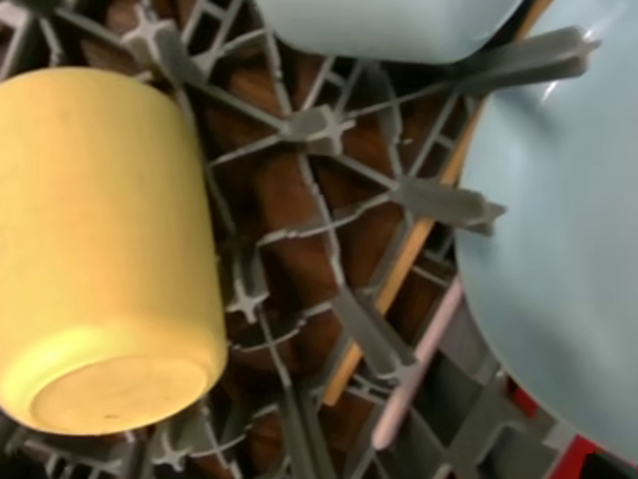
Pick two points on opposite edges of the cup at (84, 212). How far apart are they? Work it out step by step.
Physical size ≈ 10.2 cm
Edge pixels: (61, 67), (119, 432)
Apparent size = √((119 − 61)² + (432 − 67)²) = 370 px
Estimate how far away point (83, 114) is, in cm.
14.3
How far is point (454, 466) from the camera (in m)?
0.210
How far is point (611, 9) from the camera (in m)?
0.195
